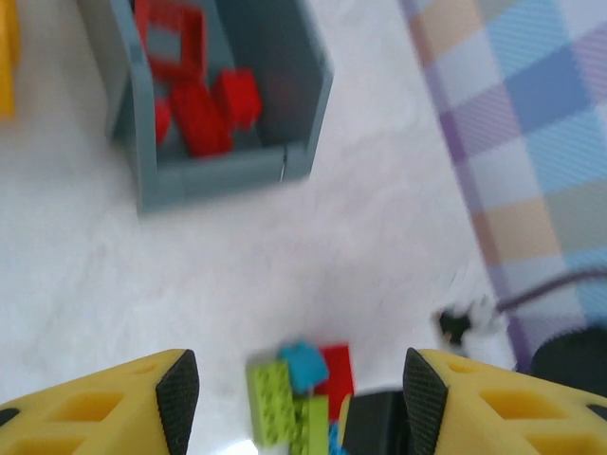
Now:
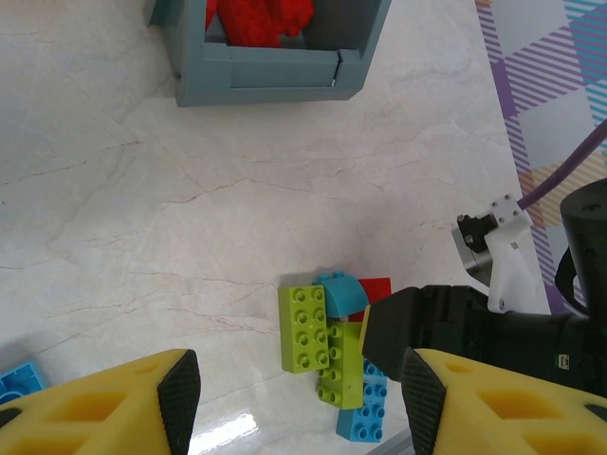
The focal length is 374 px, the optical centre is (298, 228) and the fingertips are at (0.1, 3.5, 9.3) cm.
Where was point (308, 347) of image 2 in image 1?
[276, 421]
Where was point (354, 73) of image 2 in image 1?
[300, 163]
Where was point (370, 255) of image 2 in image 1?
[330, 321]
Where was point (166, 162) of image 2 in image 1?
[132, 264]
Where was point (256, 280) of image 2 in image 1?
[223, 362]
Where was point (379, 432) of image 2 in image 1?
out of view
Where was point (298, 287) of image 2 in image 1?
[262, 366]
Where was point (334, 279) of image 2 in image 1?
[296, 351]
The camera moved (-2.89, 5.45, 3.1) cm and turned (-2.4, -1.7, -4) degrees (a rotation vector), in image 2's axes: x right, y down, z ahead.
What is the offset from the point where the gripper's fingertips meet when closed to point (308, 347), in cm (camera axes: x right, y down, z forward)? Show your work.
Match in image 1: (276, 421)
Lens distortion: small
Corrected for the turn = (276, 421) rotated by (2.4, 1.7, 4) degrees = (275, 400)
Shift in y = 400 - 347 = 53 px
Pixels from centre = 400 - 228 = 172 px
Depth = (focal length * move down - pixels from centre * move ahead) / shift = (374 * 5.45 - 172 * 3.1) / 53 = (2038.3 - 533.2) / 53 = 1505.1 / 53 = 28.4 cm
Right of the camera = (x - centre x) * depth / focal length = (308 - 298) * 28.4 / 374 = 0.8 cm
Down from the camera = (y - centre y) * depth / focal length = (347 - 228) * 28.4 / 374 = 9.0 cm
Offset = (right, down, depth) - fingertips = (0.8, 9.0, 28.4) - (0.1, 3.5, 9.3) = (0.7, 5.5, 19.1) cm
Between the fingers? no
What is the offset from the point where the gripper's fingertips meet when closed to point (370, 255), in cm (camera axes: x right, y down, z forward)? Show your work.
Match in image 1: (330, 321)
Lens distortion: small
Corrected for the turn = (330, 321) rotated by (2.4, 1.7, 4) degrees = (335, 307)
Shift in y = 307 - 255 = 52 px
Pixels from centre = 307 - 228 = 79 px
Depth = (focal length * move down - pixels from centre * move ahead) / shift = (374 * 5.45 - 79 * 3.1) / 52 = (2038.3 - 244.9) / 52 = 1793.4 / 52 = 34.5 cm
Right of the camera = (x - centre x) * depth / focal length = (370 - 298) * 34.5 / 374 = 6.6 cm
Down from the camera = (y - centre y) * depth / focal length = (255 - 228) * 34.5 / 374 = 2.5 cm
Offset = (right, down, depth) - fingertips = (6.6, 2.5, 34.5) - (0.1, 3.5, 9.3) = (6.5, -1.0, 25.2) cm
Between the fingers? no
